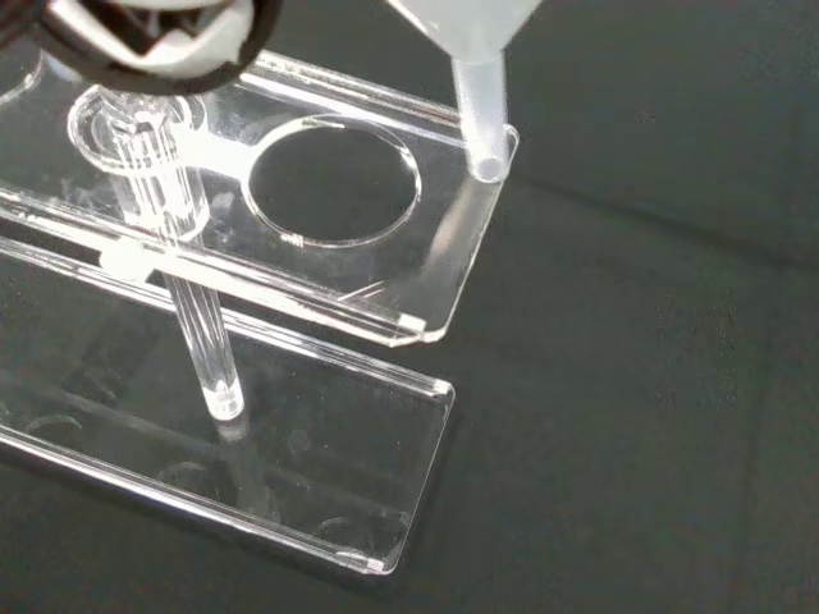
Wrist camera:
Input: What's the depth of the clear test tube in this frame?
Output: 206 millimeters
